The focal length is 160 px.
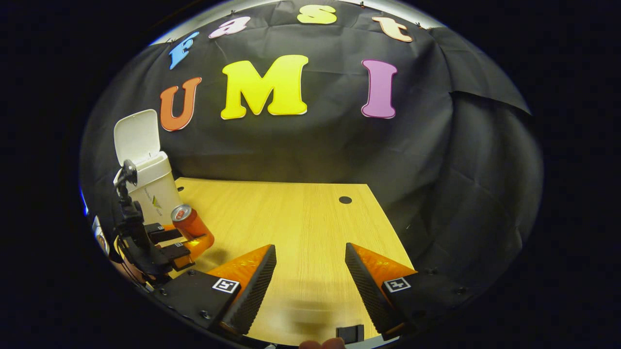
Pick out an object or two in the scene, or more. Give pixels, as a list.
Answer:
- bin [153,194]

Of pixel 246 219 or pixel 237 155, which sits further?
pixel 237 155

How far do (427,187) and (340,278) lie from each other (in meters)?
0.715

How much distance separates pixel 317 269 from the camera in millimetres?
342

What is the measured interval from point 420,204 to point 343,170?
1.783ft

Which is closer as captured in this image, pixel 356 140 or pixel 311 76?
pixel 311 76

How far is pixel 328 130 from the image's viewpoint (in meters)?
0.584

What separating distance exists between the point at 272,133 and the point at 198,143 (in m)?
0.380

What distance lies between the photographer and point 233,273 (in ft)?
0.271

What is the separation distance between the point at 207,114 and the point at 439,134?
3.604 feet

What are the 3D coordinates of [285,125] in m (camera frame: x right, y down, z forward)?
(-0.101, -0.240, 0.567)

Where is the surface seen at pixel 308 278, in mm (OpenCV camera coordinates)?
(-6, 281, 314)

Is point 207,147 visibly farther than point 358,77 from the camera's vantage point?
Yes

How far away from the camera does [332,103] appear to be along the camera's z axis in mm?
520

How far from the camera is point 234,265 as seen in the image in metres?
0.094

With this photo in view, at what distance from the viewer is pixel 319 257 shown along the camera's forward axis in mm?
381

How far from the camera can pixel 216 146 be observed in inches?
23.67

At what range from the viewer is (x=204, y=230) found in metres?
0.264
